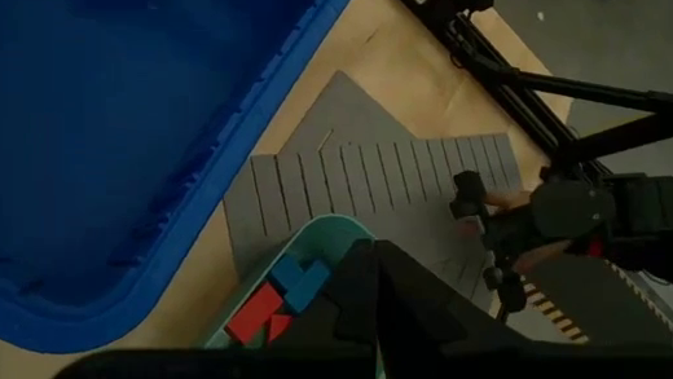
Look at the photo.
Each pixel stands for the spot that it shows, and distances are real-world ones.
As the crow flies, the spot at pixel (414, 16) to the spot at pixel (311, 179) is 36.6 cm.
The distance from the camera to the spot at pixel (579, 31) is 244.8 cm.
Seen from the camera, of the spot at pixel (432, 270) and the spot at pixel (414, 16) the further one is the spot at pixel (414, 16).
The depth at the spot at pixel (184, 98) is 46.0 cm.
